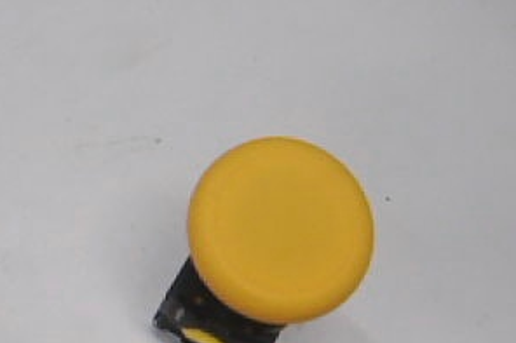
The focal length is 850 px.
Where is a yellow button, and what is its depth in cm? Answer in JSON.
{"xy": [279, 213], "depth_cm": 17.1}
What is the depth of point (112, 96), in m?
0.250
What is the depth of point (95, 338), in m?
0.231
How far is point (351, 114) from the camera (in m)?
0.264
